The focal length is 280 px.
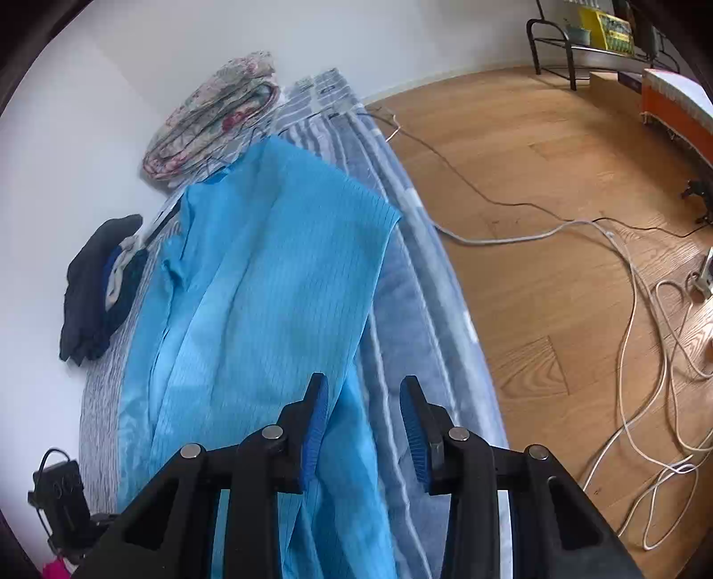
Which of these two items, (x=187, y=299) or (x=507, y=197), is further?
(x=507, y=197)

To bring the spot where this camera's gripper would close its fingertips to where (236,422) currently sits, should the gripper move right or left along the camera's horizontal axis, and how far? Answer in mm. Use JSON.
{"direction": "left", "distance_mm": 98}

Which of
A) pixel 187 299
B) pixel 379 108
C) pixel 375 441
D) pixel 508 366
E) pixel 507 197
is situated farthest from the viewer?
pixel 379 108

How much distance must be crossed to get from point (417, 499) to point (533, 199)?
704 millimetres

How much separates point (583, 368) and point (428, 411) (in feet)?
1.490

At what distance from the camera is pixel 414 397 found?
0.332 ft

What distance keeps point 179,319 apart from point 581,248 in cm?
75.1

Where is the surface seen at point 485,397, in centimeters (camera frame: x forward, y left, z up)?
(15.0, -7.8, -5.5)

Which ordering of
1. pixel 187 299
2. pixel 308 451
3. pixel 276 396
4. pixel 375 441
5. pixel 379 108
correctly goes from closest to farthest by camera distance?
pixel 308 451
pixel 375 441
pixel 276 396
pixel 187 299
pixel 379 108

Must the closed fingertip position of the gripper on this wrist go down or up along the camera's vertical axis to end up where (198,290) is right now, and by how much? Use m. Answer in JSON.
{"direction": "up", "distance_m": 0.060}

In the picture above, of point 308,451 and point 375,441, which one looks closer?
point 308,451

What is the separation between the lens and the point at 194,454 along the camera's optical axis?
0.219ft

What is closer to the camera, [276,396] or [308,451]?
[308,451]

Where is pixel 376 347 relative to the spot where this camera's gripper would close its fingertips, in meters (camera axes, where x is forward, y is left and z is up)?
(0.054, -0.011, 0.010)

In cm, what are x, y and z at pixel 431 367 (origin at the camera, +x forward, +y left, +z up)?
(16.6, -4.6, -3.7)

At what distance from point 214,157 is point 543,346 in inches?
50.41

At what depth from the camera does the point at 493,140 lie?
72.4 centimetres

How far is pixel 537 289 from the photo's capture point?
0.457m

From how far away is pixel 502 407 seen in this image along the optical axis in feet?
1.292

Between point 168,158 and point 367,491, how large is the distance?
144.4 centimetres

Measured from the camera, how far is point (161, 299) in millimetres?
368

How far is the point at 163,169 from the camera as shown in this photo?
3.097ft

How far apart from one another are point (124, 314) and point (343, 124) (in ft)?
2.151

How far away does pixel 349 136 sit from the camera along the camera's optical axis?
14.82 inches

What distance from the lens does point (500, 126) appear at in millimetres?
751

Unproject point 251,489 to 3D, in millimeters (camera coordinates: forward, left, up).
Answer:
(56, 28, -47)

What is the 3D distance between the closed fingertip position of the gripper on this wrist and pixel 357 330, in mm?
56
